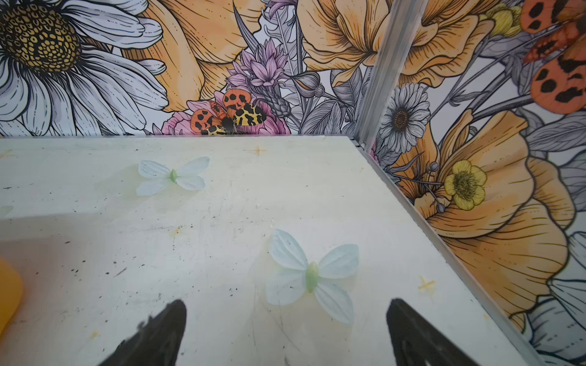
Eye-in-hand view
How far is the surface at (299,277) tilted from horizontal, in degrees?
1 deg

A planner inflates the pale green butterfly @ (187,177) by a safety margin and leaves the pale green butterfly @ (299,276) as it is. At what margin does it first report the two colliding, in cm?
13 cm

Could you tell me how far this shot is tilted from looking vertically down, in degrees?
51 deg

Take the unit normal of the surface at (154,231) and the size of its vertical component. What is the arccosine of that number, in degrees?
0 deg

